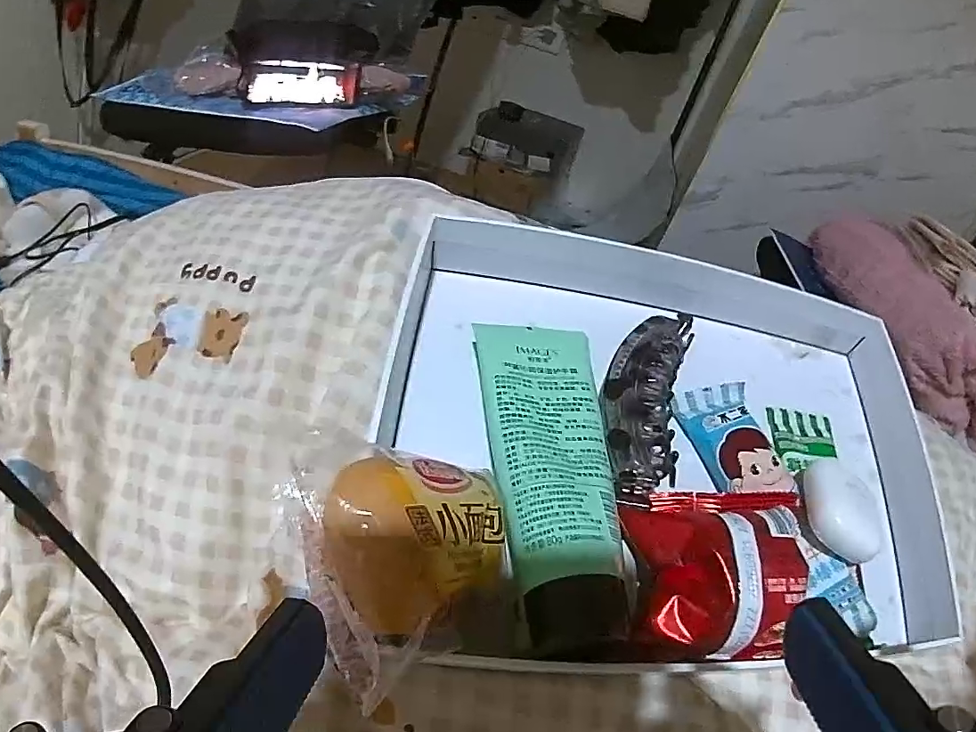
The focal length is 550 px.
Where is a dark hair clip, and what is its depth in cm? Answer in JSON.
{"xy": [644, 391], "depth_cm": 22.8}
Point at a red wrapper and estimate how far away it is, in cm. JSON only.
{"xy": [711, 578], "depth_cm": 17.6}
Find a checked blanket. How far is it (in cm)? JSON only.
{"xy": [123, 409], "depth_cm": 21.5}
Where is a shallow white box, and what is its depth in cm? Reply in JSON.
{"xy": [920, 462], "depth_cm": 24.4}
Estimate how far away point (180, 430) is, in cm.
21.6
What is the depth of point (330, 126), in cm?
57.0
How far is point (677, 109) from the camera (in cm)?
138.4
